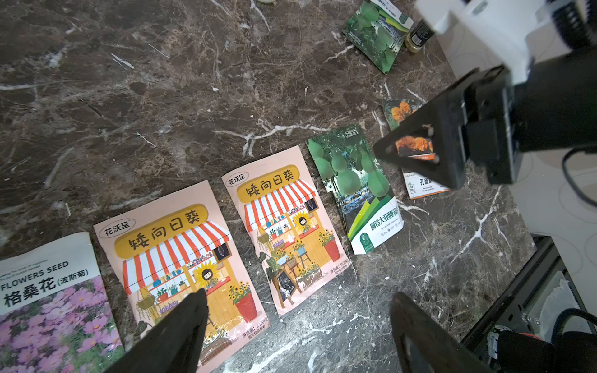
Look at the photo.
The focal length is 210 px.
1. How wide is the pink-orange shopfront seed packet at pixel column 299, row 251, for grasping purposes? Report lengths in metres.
0.107 metres
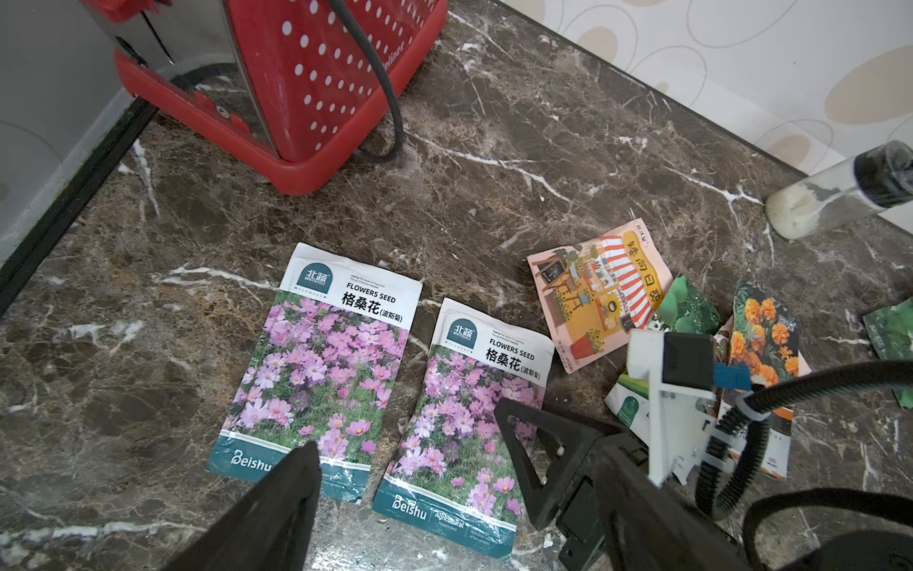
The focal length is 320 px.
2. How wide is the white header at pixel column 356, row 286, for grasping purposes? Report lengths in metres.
0.040 metres
